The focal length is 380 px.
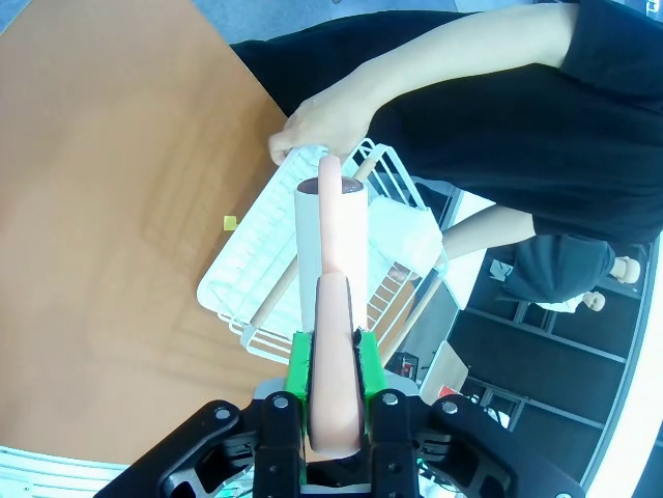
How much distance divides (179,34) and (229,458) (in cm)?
45.9

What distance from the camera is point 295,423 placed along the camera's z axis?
0.096 m

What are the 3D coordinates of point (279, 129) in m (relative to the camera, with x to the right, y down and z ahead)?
(-0.079, -0.194, 0.556)

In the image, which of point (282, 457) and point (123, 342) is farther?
point (123, 342)

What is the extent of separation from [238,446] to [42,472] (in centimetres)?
54.1

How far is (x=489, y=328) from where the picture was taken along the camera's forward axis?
465.1 cm

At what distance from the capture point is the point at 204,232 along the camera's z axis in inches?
19.62

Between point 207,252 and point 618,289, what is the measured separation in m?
5.240

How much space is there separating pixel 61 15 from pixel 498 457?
47.1cm

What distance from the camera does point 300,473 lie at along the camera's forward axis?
0.267 feet

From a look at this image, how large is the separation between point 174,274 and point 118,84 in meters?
0.254

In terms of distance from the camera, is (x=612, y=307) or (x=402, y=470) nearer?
(x=402, y=470)

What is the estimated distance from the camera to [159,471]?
0.242ft

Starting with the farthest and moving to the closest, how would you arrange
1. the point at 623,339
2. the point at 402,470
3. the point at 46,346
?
the point at 623,339
the point at 46,346
the point at 402,470

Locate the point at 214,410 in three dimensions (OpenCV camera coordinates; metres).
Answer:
(-0.033, 0.044, 0.097)

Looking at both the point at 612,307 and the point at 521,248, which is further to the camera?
the point at 612,307

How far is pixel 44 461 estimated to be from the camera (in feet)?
1.155

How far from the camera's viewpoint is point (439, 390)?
6.979 ft

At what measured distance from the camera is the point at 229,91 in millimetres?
464

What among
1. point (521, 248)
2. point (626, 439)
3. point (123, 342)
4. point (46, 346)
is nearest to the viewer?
point (46, 346)

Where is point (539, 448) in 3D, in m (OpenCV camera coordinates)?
(2.549, 2.363, 3.663)

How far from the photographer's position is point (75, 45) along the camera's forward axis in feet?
0.929

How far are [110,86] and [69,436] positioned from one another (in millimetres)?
441
